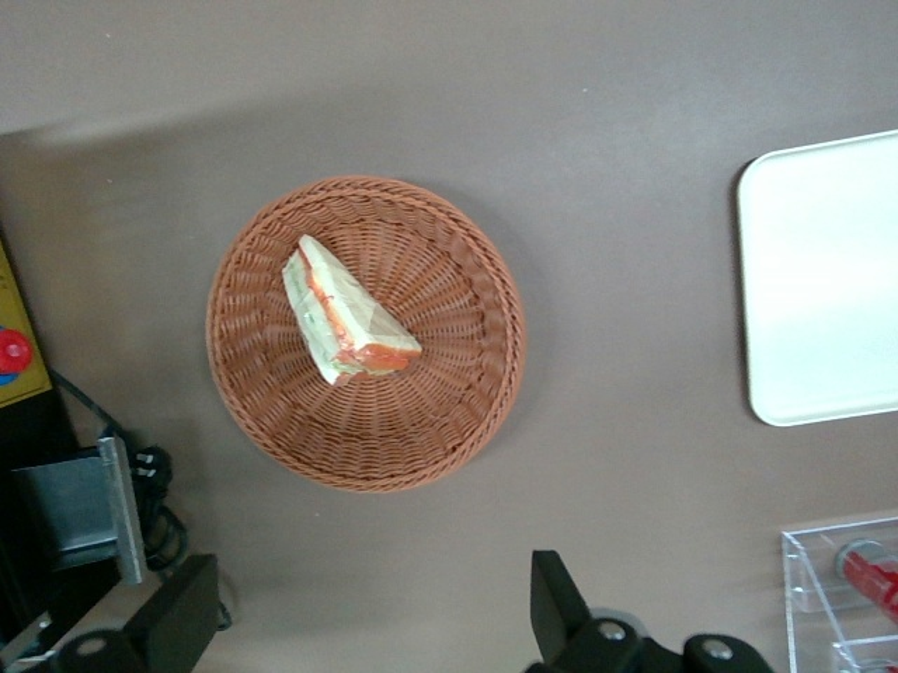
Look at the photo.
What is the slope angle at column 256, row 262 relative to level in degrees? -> 61
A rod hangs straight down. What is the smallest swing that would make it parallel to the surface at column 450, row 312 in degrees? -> 86
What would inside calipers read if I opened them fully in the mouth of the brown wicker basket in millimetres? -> 275
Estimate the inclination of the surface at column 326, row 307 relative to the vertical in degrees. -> 48
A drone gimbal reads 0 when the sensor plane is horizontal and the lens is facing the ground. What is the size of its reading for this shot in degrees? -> 12
